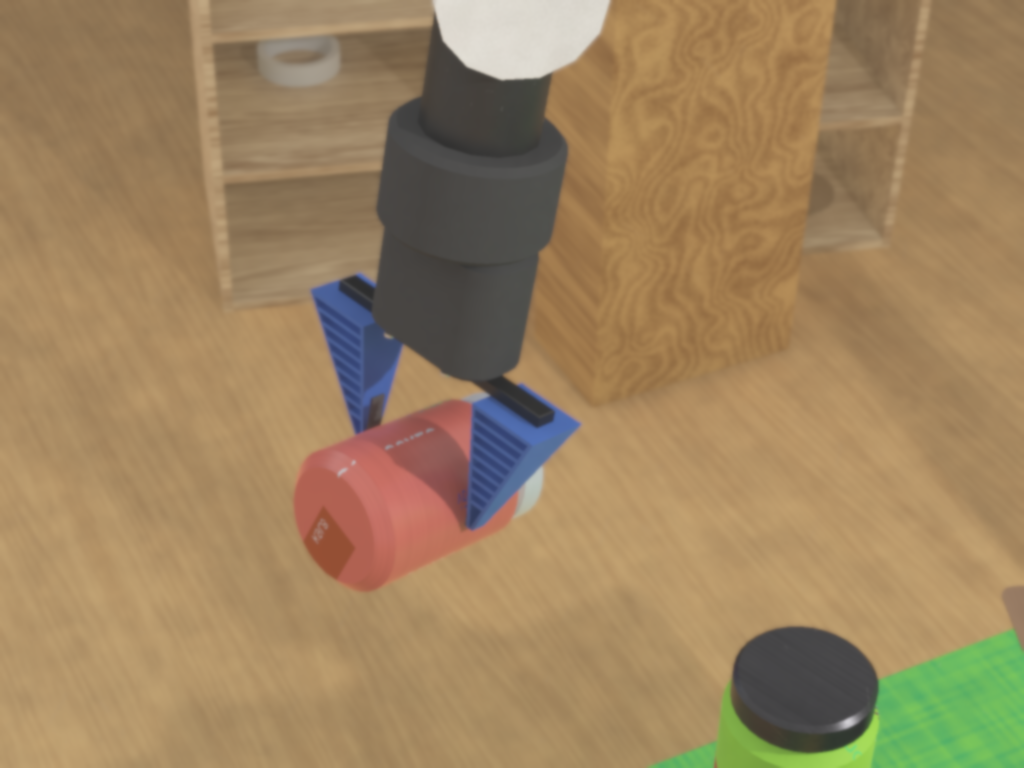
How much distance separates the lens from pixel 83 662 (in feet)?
5.866

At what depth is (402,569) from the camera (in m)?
0.839

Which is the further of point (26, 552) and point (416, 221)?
point (26, 552)

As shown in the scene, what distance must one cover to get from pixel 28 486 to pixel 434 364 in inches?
49.00

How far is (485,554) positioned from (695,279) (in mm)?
365

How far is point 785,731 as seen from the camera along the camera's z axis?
0.746 meters

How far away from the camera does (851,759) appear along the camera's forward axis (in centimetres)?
75.7

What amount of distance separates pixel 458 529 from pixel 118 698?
3.221 ft

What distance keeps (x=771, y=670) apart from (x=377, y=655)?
3.507 feet

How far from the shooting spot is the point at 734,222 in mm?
2016

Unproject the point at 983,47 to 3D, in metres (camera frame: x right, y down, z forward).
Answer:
(0.634, -0.453, 2.704)

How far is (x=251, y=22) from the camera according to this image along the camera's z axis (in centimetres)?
201.1

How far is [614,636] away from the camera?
1.828 metres

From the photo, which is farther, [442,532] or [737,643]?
[737,643]

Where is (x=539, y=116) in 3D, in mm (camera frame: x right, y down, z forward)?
(10, -102, 767)

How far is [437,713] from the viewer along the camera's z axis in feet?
5.742
